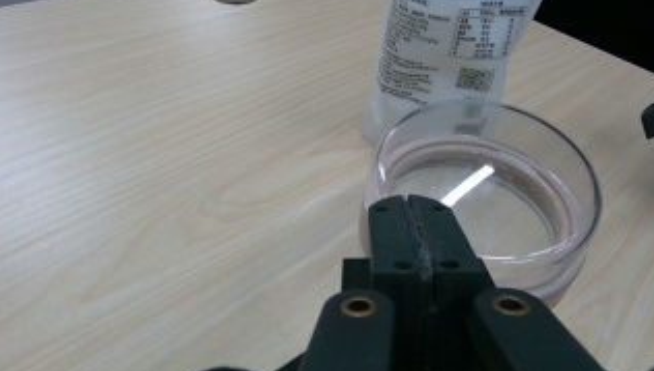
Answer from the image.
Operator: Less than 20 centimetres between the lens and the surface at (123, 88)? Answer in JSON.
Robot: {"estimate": false}
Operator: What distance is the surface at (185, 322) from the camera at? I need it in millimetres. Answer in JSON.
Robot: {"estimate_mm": 223}
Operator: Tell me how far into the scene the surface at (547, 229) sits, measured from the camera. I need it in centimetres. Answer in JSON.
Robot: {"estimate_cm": 16.7}
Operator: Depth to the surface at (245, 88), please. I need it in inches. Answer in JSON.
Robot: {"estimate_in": 14.6}
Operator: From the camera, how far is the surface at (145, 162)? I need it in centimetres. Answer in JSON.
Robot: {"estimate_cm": 30.2}
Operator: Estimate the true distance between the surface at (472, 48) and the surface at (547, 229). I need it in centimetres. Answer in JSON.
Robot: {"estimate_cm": 11.7}
